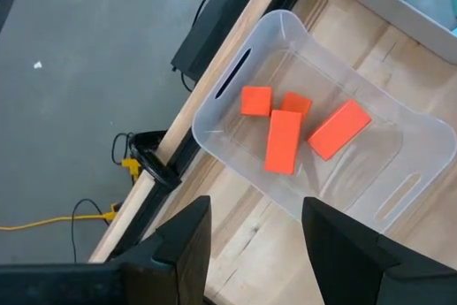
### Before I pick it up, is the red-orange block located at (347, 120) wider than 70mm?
Nope

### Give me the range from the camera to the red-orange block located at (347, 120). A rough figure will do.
28cm

